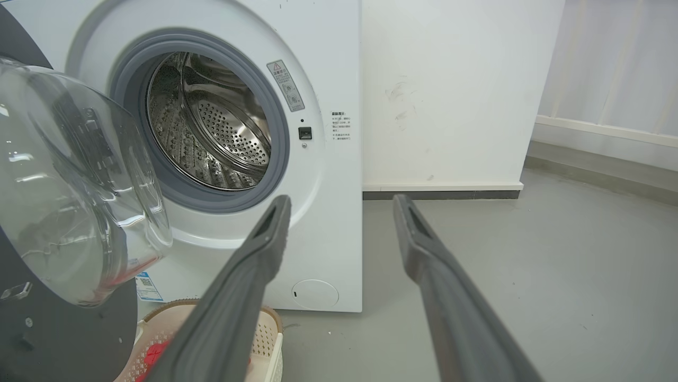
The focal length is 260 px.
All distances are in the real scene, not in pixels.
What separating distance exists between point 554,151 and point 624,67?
479mm

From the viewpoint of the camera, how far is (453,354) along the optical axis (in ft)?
0.201

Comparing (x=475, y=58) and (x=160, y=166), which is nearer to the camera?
(x=160, y=166)

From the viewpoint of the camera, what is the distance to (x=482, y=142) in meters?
1.037

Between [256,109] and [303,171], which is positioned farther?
[256,109]

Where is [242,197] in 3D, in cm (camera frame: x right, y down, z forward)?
(-19.6, 1.9, 54.4)

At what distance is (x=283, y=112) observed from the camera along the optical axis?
0.455m

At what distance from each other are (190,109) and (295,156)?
0.570m

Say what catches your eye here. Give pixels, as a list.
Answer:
- grey gasket (275,158)

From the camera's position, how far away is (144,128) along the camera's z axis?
0.548m

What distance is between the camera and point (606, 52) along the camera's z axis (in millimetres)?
1105

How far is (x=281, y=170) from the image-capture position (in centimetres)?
50.5

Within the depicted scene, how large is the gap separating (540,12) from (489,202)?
706 millimetres

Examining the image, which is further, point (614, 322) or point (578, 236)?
point (578, 236)

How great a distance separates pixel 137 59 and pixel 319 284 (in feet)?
1.860

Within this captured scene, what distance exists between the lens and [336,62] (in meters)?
0.390

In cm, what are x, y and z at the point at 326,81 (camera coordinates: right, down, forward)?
(-1.6, -16.5, 40.5)

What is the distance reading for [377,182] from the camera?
1147mm
